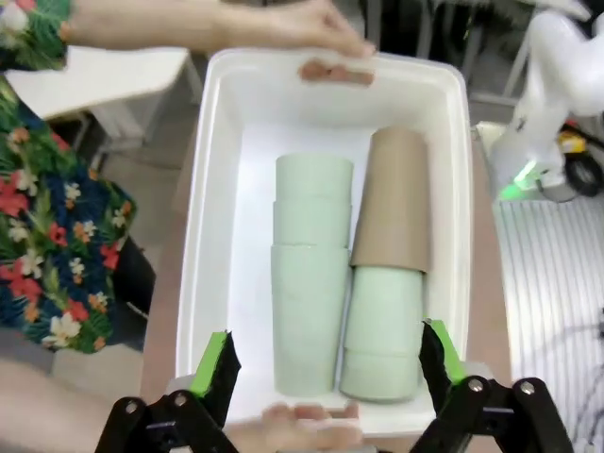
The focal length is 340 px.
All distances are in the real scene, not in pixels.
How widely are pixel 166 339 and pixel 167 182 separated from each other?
1486 millimetres

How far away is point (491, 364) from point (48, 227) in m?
0.738

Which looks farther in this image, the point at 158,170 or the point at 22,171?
the point at 158,170

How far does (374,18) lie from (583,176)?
128.7 centimetres

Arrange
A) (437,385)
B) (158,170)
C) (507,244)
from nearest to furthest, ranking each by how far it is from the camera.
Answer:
(437,385)
(507,244)
(158,170)

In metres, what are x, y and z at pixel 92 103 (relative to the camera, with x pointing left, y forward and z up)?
(0.641, 0.853, 0.396)

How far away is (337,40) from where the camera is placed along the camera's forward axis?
27.3 cm

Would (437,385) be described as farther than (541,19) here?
No

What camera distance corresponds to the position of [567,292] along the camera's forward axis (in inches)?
24.00

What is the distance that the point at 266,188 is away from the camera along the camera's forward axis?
36.9cm

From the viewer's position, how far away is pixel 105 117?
5.942ft

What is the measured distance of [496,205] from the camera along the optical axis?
0.718 metres

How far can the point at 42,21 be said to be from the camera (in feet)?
0.880

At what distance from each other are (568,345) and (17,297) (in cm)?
103.6

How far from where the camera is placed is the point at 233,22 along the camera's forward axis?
0.273 metres

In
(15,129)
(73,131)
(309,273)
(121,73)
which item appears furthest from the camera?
(73,131)

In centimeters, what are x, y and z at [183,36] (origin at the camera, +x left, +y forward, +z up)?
(12.1, 29.0, 19.8)

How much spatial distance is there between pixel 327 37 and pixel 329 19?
29 mm

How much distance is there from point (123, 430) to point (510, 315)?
0.724 m

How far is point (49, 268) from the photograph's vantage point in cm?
45.3

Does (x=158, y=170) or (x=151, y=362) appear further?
(x=158, y=170)

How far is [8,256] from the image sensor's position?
1.190 feet

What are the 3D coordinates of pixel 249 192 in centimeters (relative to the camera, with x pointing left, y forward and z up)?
(5.8, 36.8, 4.4)
